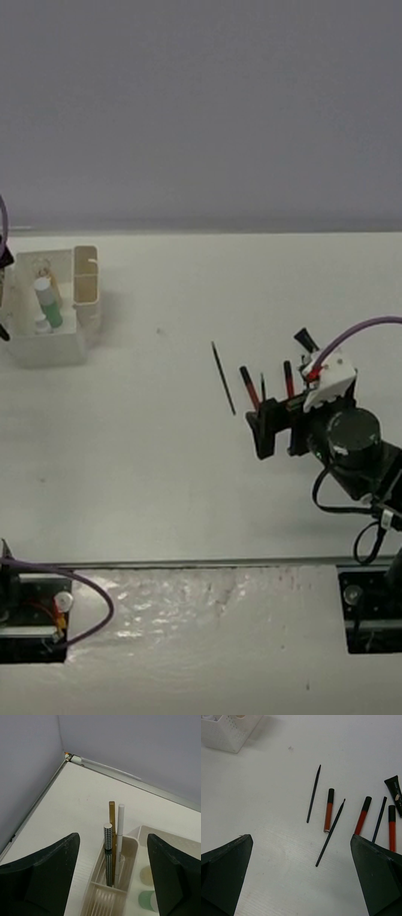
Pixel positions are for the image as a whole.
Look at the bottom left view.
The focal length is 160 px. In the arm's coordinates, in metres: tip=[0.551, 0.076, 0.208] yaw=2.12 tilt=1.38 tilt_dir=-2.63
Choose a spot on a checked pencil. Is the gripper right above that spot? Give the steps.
Checked pencil: at (108, 849)
Where the gripper would land: (106, 855)
Error right in the image: about 0.001 m
Error up in the image: about 0.006 m
Image right, in the arm's axes = (cos(yaw), sin(yaw)) = (cos(2.12), sin(2.12)) = (-0.522, 0.853)
Image up, in the arm's axes = (-sin(yaw), cos(yaw)) = (-0.853, -0.522)
Move = error right * image right + error up * image up = 0.001 * (-0.522, 0.853) + 0.006 * (-0.853, -0.522) = (-0.006, -0.002) m
Target = tip + move = (0.551, 0.076) + (-0.006, -0.002) = (0.545, 0.074) m
Distance to move = sqrt((-0.006)^2 + (-0.002)^2) = 0.006 m
Lined up (within 0.02 m)? 0.006 < 0.02, so yes
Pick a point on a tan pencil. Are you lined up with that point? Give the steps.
Tan pencil: at (111, 815)
Where the gripper would land: (106, 855)
Error right in the image: about 0.001 m
Error up in the image: about 0.034 m
Image right, in the arm's axes = (cos(yaw), sin(yaw)) = (cos(2.12), sin(2.12)) = (-0.522, 0.853)
Image up, in the arm's axes = (-sin(yaw), cos(yaw)) = (-0.853, -0.522)
Move = error right * image right + error up * image up = 0.001 * (-0.522, 0.853) + 0.034 * (-0.853, -0.522) = (-0.030, -0.017) m
Target = tip + move = (0.551, 0.076) + (-0.030, -0.017) = (0.521, 0.059) m
Distance to move = sqrt((-0.030)^2 + (-0.017)^2) = 0.034 m
Lined up (within 0.02 m)? 0.034 >= 0.02, so no
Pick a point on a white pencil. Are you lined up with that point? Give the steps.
White pencil: at (121, 824)
Where the gripper would land: (106, 855)
Error right in the image: about 0.012 m
Error up in the image: about 0.027 m
Image right, in the arm's axes = (cos(yaw), sin(yaw)) = (cos(2.12), sin(2.12)) = (-0.522, 0.853)
Image up, in the arm's axes = (-sin(yaw), cos(yaw)) = (-0.853, -0.522)
Move = error right * image right + error up * image up = 0.012 * (-0.522, 0.853) + 0.027 * (-0.853, -0.522) = (-0.029, -0.004) m
Target = tip + move = (0.551, 0.076) + (-0.029, -0.004) = (0.522, 0.072) m
Distance to move = sqrt((-0.029)^2 + (-0.004)^2) = 0.029 m
Lined up (within 0.02 m)? 0.029 >= 0.02, so no
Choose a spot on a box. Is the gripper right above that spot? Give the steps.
Box: at (93, 876)
Where the gripper would land: (106, 855)
Error right in the image: about -0.014 m
Error up in the image: about -0.027 m
Image right, in the arm's axes = (cos(yaw), sin(yaw)) = (cos(2.12), sin(2.12)) = (-0.522, 0.853)
Image up, in the arm's axes = (-sin(yaw), cos(yaw)) = (-0.853, -0.522)
Move = error right * image right + error up * image up = -0.014 * (-0.522, 0.853) + (-0.027) * (-0.853, -0.522) = (0.030, 0.002) m
Target = tip + move = (0.551, 0.076) + (0.030, 0.002) = (0.581, 0.078) m
Distance to move = sqrt(0.030^2 + 0.002^2) = 0.030 m
Lined up (within 0.02 m)? 0.030 >= 0.02, so no
